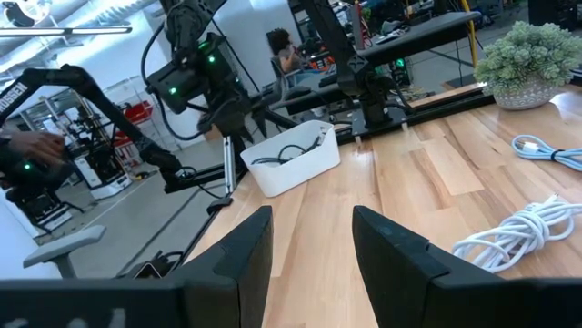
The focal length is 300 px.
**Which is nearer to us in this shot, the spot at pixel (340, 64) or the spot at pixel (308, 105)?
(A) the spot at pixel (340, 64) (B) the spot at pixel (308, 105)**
(A)

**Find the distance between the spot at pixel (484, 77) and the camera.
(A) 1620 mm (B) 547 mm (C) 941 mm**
(B)

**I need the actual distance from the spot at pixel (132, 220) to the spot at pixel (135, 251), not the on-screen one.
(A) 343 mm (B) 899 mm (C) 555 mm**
(B)

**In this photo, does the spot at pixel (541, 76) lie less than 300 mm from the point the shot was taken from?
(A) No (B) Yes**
(A)

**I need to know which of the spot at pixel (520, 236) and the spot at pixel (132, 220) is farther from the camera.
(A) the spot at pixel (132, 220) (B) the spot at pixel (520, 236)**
(A)

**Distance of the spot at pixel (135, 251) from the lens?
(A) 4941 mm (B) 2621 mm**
(B)

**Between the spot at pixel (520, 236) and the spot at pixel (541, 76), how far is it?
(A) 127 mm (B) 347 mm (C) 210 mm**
(B)

